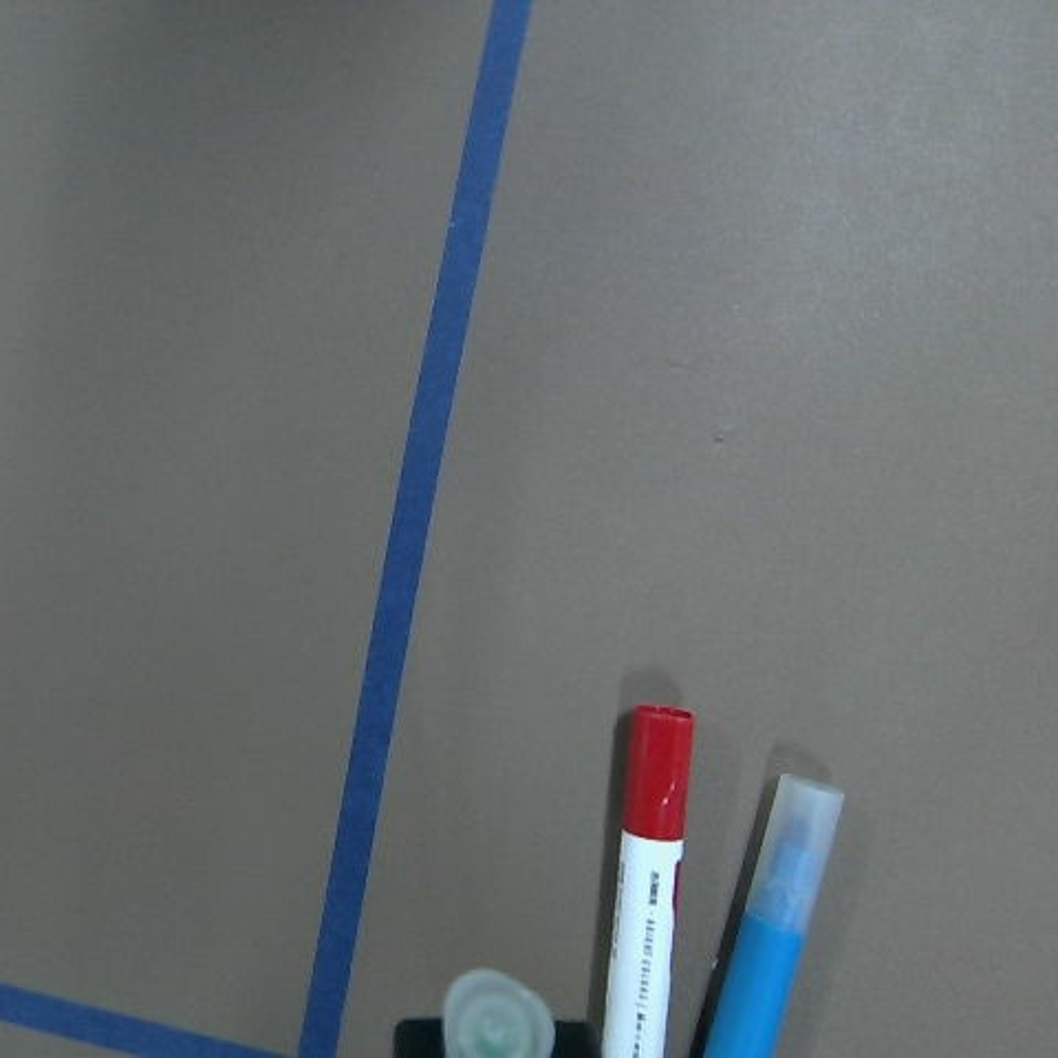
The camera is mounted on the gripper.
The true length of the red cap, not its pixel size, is 0.032m.
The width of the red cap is 0.014m.
